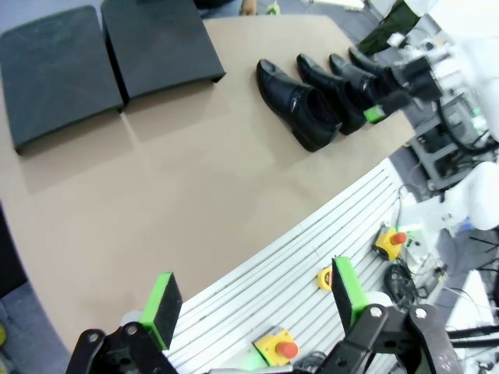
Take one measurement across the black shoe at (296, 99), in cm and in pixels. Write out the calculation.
Physical size ≈ 9.9 cm
Edges: (279, 115), (311, 87)
Size in the image = √((311 − 279)² + (115 − 87)²) = 43 px
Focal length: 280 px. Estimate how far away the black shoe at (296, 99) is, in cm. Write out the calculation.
Depth = focal length × physical size / size in the image = 280 × 9.9 / 43 = 64.5 cm
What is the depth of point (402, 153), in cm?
232.0
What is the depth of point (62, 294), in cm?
36.1
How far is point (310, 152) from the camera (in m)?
0.667
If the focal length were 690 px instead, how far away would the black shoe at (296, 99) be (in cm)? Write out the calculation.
Depth = focal length × physical size / size in the image = 690 × 9.9 / 43 = 158.9 cm
